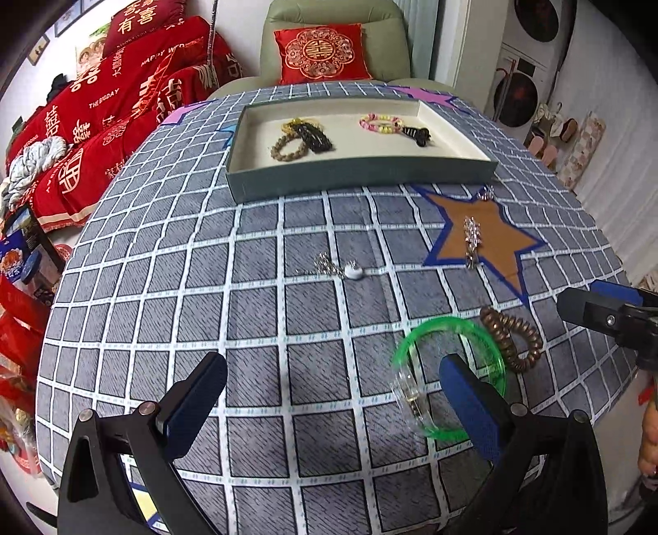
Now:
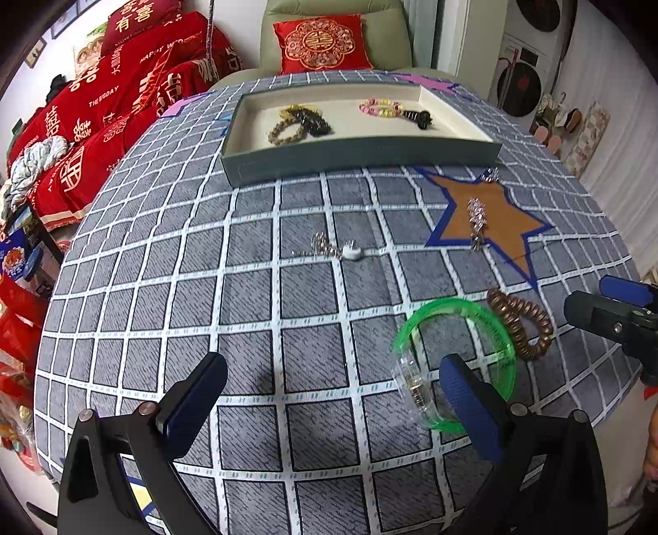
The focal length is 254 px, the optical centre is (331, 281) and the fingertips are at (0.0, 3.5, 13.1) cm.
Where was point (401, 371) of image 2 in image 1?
[399, 385]
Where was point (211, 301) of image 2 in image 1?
[218, 316]
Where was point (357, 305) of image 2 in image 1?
[358, 323]
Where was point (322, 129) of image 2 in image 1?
[324, 145]
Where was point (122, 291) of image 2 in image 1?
[127, 303]
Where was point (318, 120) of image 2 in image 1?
[320, 136]
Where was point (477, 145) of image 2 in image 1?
[474, 163]
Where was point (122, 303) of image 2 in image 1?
[128, 314]
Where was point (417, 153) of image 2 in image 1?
[415, 172]
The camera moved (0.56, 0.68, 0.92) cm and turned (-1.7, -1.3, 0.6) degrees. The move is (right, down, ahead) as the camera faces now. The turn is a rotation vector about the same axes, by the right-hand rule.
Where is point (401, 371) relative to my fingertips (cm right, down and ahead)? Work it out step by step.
In image 1: (399, 385)
Lens distortion: small
With the camera's turn undone = (399, 385) rotated by (1.7, 1.3, -0.6) degrees = (405, 376)
Shift in y = 376 - 371 = 5 px, too small to triangulate
Depth ≈ 12.7 cm
Right of the camera ≈ 3.7 cm
Down from the camera ≈ 4.9 cm
Offset = (right, down, depth) - fingertips = (3.7, 4.9, 12.7) - (0.0, 3.5, 13.1) = (3.7, 1.4, -0.4) cm
Would the fingertips close on that exact spot? maybe
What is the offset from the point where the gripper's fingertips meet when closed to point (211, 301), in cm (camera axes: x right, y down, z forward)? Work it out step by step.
In image 1: (218, 316)
Lens distortion: small
With the camera's turn undone = (218, 316) rotated by (1.7, 1.3, -0.6) degrees = (226, 309)
Shift in x = 226 - 211 = 15 px
Pixels from centre = 226 - 331 = -105 px
Depth = (focal length · move right - pixels from centre · move ahead) / shift = (254 · 0.56 - (-105) · 0.92) / 15 = (142.24 - (-96.6)) / 15 = 238.84 / 15 = 15.9 cm
Right of the camera ≈ -8.2 cm
Down from the camera ≈ 1.3 cm
Offset = (right, down, depth) - fingertips = (-8.2, 1.3, 15.9) - (0.0, 3.5, 13.1) = (-8.2, -2.2, 2.8) cm
Would the fingertips close on that exact spot? no
